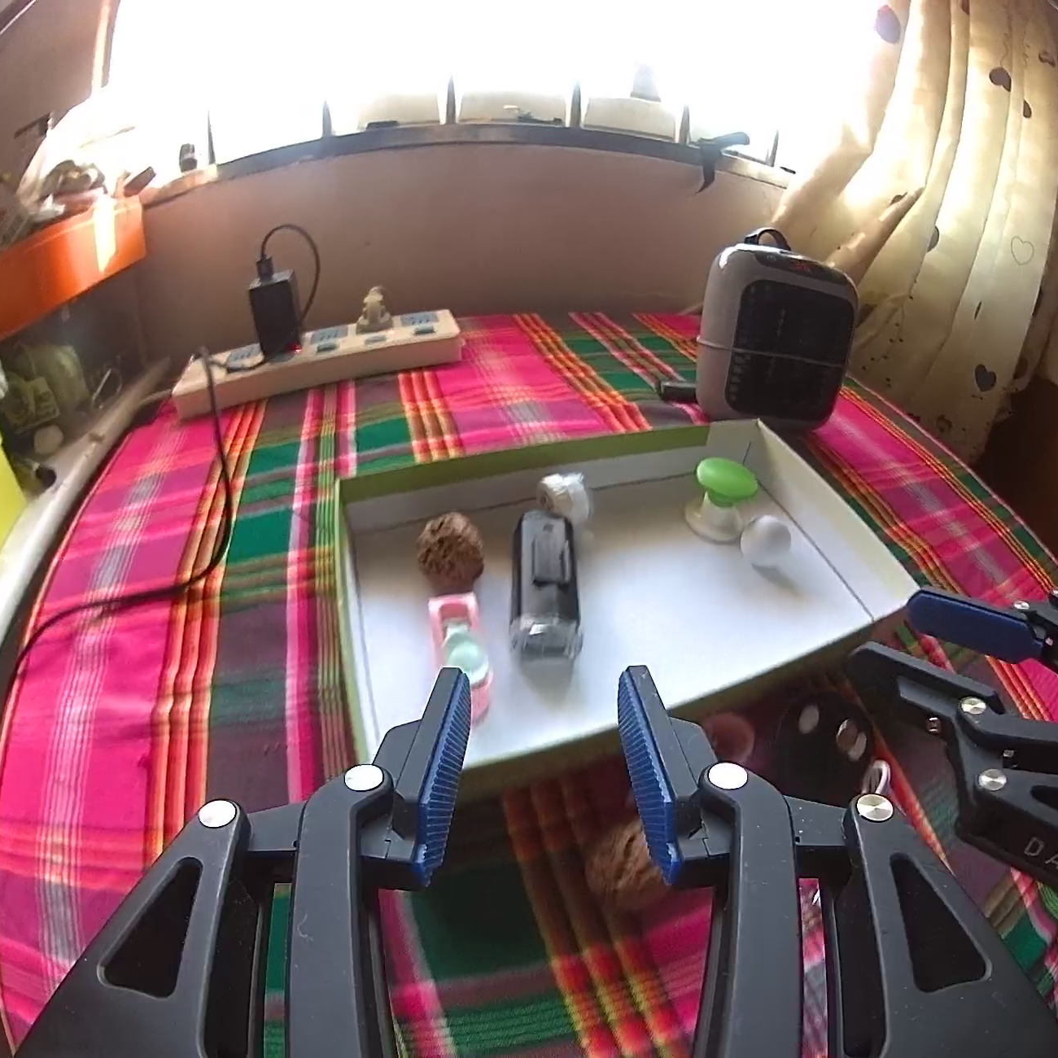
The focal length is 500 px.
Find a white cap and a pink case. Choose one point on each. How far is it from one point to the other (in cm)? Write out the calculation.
White cap: at (565, 493), depth ≈ 22.8 cm
Pink case: at (461, 644), depth ≈ 17.1 cm
Difference in the image plane ≈ 7.0 cm
Depth difference = 22.8 - 17.1 = 5.7 cm
Distance = sqrt(difference in the image plane^2 + depth difference^2) = sqrt(7.0^2 + 5.7^2) = 9.0 cm
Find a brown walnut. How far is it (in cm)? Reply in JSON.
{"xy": [449, 550], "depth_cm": 20.2}
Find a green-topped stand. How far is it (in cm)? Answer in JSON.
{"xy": [723, 497], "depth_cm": 23.1}
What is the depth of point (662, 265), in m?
0.537
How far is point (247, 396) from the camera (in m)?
0.345
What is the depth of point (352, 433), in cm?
31.1
